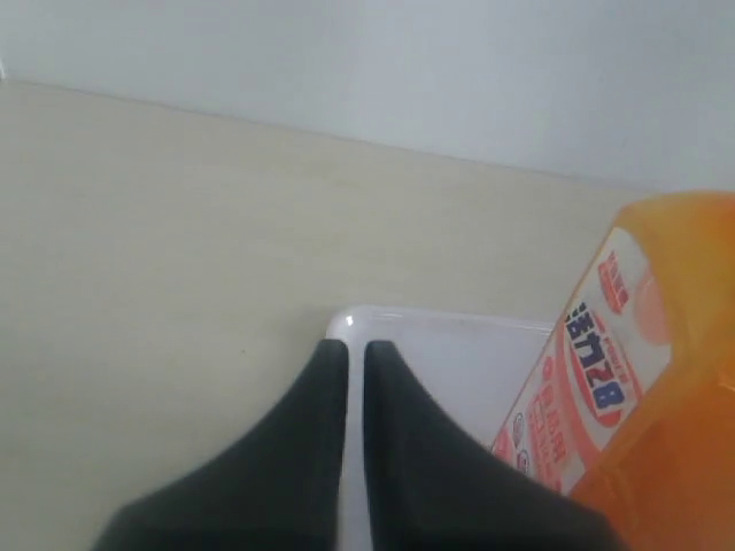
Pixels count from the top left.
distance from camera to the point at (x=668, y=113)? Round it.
22in
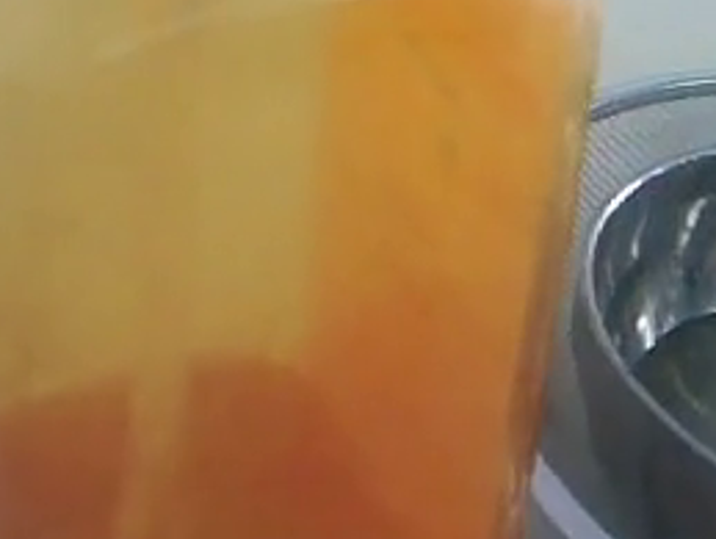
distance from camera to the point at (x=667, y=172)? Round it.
12in
